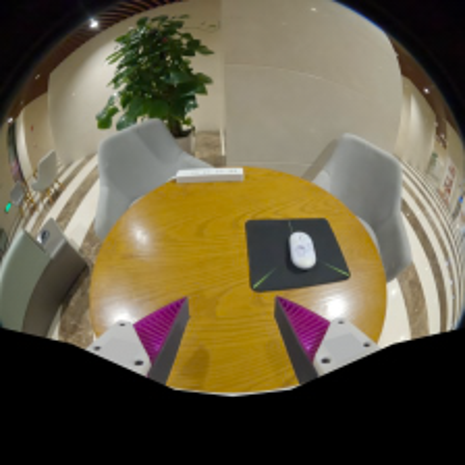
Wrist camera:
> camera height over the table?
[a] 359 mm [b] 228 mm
[a]
